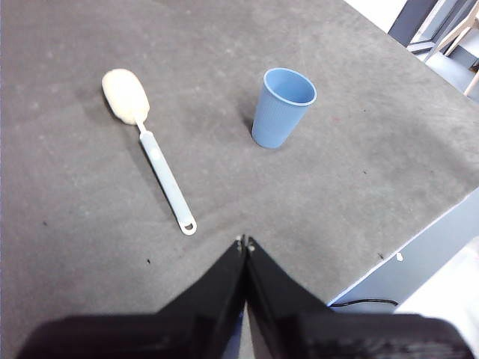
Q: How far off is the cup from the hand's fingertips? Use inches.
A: approx. 14.8in
